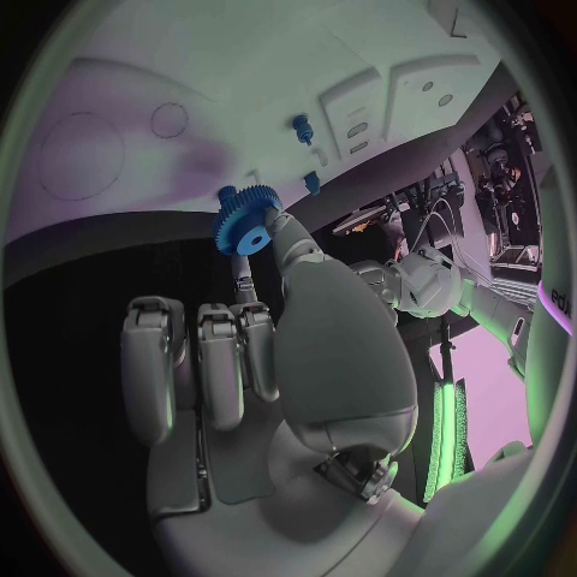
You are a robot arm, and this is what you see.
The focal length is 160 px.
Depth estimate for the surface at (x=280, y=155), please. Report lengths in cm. It's roughly 15.2 cm from the lens.
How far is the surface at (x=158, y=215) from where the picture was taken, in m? Estimated at 0.145 m.
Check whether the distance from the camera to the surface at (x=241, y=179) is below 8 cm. no
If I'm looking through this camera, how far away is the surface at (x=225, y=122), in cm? Depth: 8.8 cm.
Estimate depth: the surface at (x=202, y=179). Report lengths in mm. Depth: 132 mm.
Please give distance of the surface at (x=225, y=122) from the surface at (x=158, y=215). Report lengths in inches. ~4.7 in
